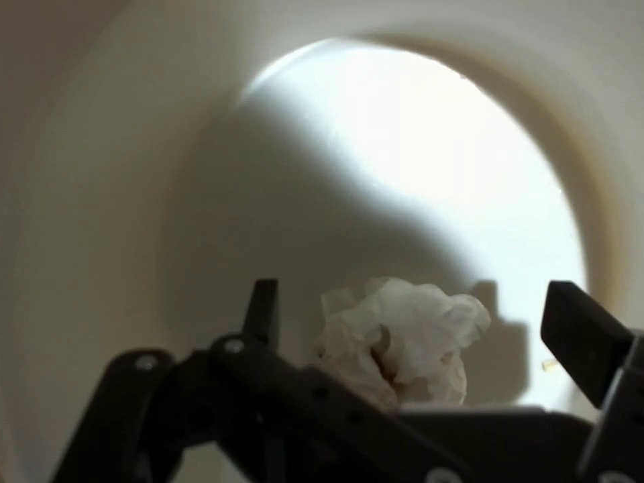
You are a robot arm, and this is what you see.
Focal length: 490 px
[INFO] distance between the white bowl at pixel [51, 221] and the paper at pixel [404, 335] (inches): 4
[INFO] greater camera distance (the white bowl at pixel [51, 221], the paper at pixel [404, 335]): paper
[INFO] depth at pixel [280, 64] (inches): 7
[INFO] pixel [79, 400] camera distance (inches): 5
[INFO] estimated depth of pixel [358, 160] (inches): 7
